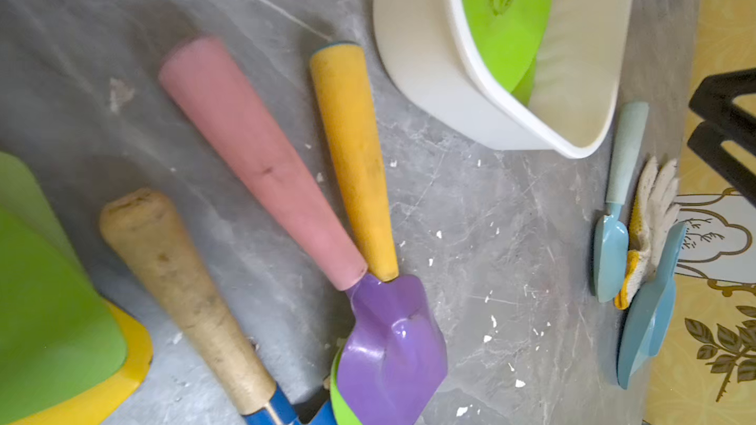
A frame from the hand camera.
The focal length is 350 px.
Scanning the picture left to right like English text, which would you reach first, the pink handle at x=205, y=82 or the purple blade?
the pink handle
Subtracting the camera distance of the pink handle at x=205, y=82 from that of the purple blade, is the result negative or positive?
positive
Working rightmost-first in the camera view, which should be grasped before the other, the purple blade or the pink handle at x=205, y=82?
the purple blade
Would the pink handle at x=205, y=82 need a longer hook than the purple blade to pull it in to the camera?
no
